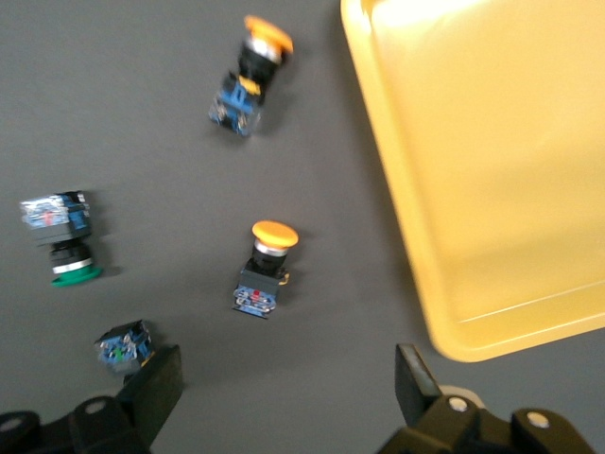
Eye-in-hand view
distance from camera to point column 322, row 390 = 369 mm
point column 33, row 344 camera distance = 360 mm
camera range to point column 394, row 190 = 282 mm
